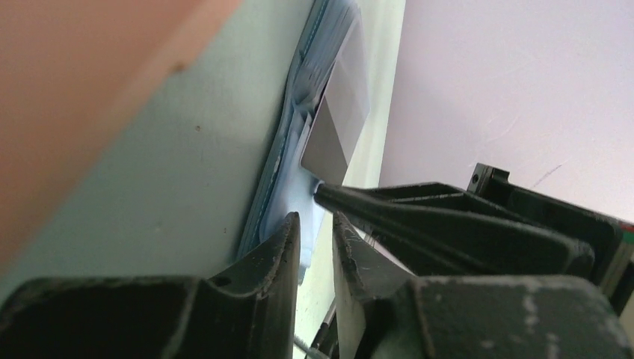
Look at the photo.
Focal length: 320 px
How far off is the spot at x=598, y=218 from whoever took this picture in inches? Digits only. Answer: 4.5
How distant is the spot at x=306, y=212 from the spot at x=404, y=191 in inches? Digits only. Answer: 2.4
Find the distance between the spot at x=136, y=196 and the camera. Measure in inches. Digits only. Answer: 2.9
What's the extra depth of the spot at x=404, y=191 beyond the spot at x=12, y=250 in inches? Digits only. Answer: 5.4
So how far away from us is the spot at x=306, y=212 in this picture in inches? Digits only. Answer: 6.9
Give the depth of the spot at x=76, y=197 relative to the camera. Measure in inches. Digits only. Answer: 2.4
How far into the scene is the spot at x=358, y=260, counting from the camera in inches? Digits only. Answer: 3.5
